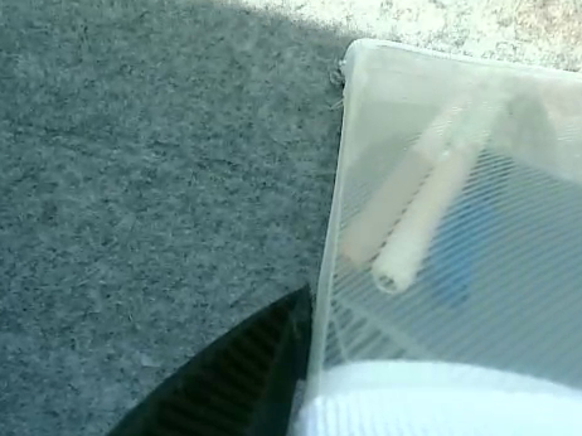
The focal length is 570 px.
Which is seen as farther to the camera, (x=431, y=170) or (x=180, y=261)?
(x=180, y=261)

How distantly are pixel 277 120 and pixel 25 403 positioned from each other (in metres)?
0.185

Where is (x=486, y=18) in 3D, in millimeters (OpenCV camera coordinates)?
(90, -92, 257)

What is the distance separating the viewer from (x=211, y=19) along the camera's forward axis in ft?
0.872

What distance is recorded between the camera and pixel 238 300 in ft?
0.908

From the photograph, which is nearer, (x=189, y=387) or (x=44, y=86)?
(x=189, y=387)

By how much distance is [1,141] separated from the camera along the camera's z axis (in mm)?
278

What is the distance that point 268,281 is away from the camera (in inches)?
10.83

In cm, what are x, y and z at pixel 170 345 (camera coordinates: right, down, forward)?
(-5.8, 6.2, 28.1)

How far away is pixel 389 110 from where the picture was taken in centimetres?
23.9

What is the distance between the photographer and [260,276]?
0.275m

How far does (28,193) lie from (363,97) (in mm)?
164

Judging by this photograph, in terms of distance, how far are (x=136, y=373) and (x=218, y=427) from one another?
20.4 centimetres

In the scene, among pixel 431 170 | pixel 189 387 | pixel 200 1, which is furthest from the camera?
pixel 200 1

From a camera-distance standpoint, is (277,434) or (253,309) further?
(253,309)

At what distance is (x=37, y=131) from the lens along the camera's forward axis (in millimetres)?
276

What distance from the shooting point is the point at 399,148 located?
0.750 feet

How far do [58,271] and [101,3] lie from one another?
12.7cm

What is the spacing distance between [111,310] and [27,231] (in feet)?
0.179

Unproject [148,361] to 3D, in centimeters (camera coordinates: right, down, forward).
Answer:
(-6.9, 7.0, 28.3)

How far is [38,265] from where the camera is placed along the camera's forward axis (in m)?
0.282

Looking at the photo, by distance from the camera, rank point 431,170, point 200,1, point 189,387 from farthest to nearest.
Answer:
point 200,1, point 431,170, point 189,387

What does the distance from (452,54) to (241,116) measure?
10.2 cm
